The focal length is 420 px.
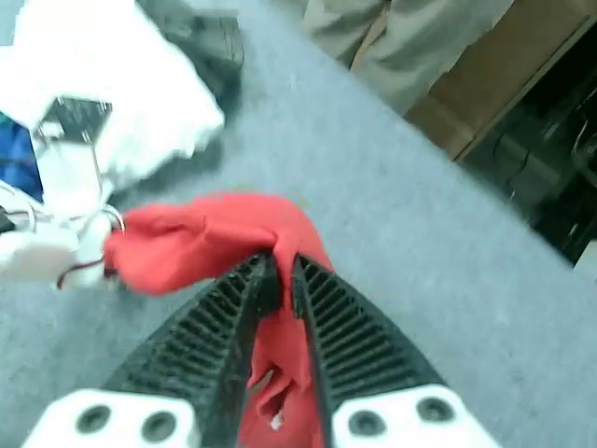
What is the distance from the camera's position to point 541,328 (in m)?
0.423

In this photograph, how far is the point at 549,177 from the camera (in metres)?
1.539

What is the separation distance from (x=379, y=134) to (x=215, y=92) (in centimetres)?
19.6

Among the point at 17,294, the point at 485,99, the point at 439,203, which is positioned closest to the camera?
the point at 17,294

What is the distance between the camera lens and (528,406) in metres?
0.385

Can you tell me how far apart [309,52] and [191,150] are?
0.735ft

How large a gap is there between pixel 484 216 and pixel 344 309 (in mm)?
414

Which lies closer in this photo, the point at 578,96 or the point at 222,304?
the point at 222,304

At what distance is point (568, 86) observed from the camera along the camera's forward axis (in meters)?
1.477

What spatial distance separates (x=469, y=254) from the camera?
0.447 m

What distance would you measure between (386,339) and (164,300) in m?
0.305

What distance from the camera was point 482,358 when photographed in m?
0.398

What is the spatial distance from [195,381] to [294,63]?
501 millimetres

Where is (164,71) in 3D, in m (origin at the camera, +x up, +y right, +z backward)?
(0.148, -0.131, -0.430)

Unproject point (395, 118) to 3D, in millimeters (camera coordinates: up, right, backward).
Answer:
(122, 125, -519)

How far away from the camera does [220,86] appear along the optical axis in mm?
486

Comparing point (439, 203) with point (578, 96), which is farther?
point (578, 96)

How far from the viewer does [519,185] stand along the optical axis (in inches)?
58.95

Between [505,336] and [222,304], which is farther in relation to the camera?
[505,336]

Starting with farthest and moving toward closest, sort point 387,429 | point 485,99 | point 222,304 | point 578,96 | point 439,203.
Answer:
point 578,96, point 485,99, point 439,203, point 222,304, point 387,429

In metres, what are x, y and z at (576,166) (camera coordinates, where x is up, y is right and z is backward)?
(0.176, 0.973, -1.465)

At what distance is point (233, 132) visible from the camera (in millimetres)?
467
